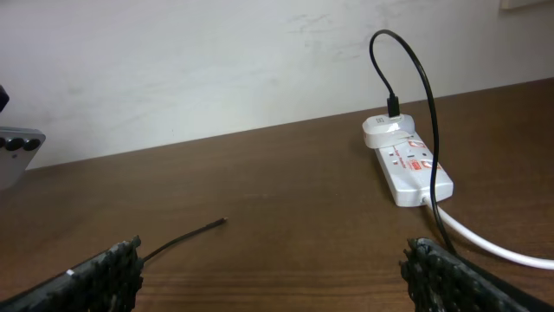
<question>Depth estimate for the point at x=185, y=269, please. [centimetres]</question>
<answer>Roughly 32.8cm.</answer>
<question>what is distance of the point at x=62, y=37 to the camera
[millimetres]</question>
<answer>Roughly 587mm.</answer>
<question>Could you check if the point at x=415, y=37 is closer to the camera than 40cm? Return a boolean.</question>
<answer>False</answer>
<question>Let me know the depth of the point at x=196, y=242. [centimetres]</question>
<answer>Roughly 36.6cm.</answer>
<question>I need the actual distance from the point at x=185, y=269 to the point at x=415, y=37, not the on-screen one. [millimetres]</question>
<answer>Roughly 540mm.</answer>
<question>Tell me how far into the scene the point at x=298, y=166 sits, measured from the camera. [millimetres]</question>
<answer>Roughly 467mm.</answer>
